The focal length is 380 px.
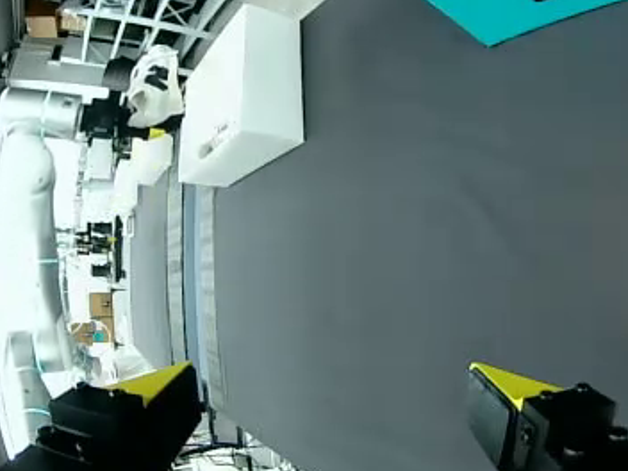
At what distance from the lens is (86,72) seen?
407.9 centimetres

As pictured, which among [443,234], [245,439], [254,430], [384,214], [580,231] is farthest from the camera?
[245,439]

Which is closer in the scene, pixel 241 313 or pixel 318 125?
pixel 318 125

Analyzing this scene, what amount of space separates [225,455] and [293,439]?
70.77 inches

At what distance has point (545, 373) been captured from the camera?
0.331 m

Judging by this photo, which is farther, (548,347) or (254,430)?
(254,430)

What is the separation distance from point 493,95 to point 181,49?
4.892 meters

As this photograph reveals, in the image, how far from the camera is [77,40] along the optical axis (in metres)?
3.880

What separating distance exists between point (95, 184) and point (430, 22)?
3958mm

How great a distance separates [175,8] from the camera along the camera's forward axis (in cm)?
377.2

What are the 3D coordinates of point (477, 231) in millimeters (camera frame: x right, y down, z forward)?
(193, -5, 415)

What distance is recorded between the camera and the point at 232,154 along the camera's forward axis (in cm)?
74.5

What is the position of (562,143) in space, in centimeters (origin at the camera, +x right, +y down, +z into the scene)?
(26.3, -9.8, 32.6)

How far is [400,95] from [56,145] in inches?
191.31

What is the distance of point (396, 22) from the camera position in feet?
1.706

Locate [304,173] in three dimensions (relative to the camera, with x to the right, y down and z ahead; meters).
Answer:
(-0.019, -0.117, 0.709)

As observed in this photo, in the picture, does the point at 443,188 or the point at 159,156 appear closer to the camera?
the point at 443,188

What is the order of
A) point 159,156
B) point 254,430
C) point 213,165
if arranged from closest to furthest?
1. point 213,165
2. point 254,430
3. point 159,156

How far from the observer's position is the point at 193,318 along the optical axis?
1.295m

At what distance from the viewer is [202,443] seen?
2064mm

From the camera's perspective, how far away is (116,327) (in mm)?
4084

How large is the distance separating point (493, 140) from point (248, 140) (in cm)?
44.1

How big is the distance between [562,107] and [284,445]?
2.673 feet
